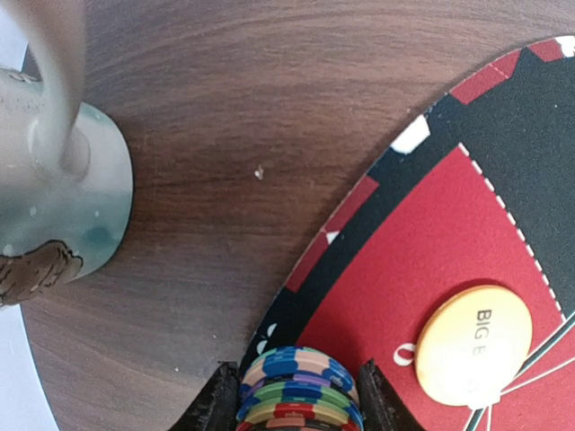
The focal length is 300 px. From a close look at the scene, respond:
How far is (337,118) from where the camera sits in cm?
9.5

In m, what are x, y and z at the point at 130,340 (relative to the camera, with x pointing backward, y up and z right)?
(-0.110, -0.050, -0.071)

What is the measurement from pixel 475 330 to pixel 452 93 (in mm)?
83

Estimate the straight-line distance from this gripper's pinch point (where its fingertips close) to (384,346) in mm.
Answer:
32

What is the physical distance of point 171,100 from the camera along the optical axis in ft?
0.331

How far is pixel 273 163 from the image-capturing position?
98 millimetres

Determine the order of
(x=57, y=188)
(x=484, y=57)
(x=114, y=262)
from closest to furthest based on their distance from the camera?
(x=57, y=188)
(x=484, y=57)
(x=114, y=262)

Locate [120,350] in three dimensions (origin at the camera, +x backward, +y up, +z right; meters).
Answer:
(-0.111, -0.056, -0.078)

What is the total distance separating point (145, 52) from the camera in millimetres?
101

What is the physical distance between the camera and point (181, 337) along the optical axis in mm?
107

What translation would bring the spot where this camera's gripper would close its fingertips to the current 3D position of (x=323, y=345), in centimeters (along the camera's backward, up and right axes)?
(-0.5, 1.1, 0.9)

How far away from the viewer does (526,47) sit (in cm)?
8.2

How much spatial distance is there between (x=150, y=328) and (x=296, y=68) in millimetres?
113

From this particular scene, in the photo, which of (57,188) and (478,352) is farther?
(478,352)

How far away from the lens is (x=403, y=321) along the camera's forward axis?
0.311 ft

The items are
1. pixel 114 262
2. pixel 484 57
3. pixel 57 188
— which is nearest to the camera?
pixel 57 188

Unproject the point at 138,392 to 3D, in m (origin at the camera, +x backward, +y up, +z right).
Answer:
(-0.112, -0.078, -0.073)

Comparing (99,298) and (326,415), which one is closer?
(326,415)

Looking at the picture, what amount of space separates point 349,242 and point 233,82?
2.71 inches

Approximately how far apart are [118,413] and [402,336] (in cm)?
14.2

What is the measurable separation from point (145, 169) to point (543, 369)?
184 millimetres

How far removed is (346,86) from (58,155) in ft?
0.292

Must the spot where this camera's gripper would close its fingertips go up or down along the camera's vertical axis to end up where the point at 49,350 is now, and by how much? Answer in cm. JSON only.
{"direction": "down", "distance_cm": 1.8}

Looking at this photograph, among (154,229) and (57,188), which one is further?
(154,229)

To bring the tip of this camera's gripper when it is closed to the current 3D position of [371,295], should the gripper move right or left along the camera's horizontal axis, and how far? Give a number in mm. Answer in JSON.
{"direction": "right", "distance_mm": 24}

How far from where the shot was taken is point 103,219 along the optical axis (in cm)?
8.9

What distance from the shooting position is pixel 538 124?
84 millimetres
